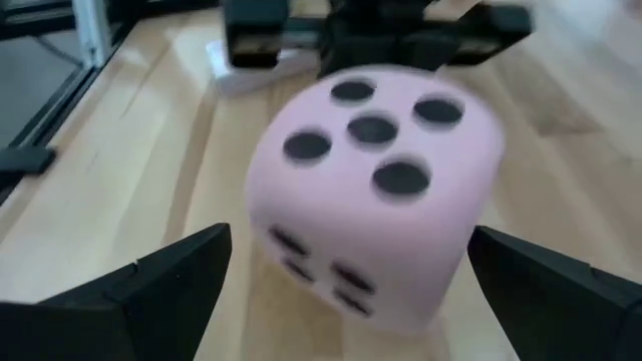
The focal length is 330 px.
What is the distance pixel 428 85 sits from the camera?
0.360ft

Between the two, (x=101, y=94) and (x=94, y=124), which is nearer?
(x=94, y=124)

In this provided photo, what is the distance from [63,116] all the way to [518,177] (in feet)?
1.18

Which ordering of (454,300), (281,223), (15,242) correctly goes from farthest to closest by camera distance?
(15,242), (454,300), (281,223)

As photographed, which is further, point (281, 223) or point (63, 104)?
point (63, 104)

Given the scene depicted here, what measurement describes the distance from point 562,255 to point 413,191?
40mm

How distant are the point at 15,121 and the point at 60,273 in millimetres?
196

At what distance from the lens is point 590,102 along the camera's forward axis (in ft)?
0.70

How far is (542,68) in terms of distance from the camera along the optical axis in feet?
0.80

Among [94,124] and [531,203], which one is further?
[94,124]

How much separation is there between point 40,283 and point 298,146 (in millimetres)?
182

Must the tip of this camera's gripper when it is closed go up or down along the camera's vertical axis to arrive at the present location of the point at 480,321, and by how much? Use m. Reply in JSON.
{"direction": "down", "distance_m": 0.042}

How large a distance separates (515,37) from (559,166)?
8.1 cm

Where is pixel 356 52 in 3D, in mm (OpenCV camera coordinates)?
(18, -67, 171)

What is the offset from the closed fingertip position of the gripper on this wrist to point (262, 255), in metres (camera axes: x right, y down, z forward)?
(-0.042, 0.021, 0.065)

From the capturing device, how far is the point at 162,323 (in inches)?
2.77

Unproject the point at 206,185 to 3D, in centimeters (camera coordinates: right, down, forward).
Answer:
(-7.5, 0.2, 21.3)

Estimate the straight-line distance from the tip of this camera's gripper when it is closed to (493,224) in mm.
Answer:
98

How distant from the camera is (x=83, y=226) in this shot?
204 millimetres

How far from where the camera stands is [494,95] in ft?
0.76

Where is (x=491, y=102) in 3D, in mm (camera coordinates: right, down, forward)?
(118, -55, 227)

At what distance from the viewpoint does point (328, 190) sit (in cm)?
9.1

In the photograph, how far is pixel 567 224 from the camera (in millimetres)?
163

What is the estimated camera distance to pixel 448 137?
0.313 feet

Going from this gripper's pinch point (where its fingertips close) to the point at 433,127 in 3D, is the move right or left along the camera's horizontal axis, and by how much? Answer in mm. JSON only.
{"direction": "right", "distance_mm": 23}

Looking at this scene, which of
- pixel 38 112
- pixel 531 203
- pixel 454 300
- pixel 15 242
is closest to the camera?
pixel 454 300

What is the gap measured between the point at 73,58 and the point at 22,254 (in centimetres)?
26.5
